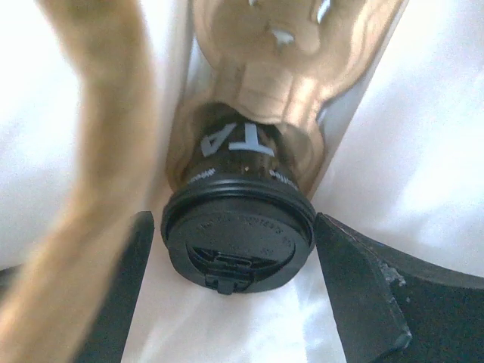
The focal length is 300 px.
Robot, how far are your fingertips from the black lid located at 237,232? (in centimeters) I'd put it at 2.0 centimeters.
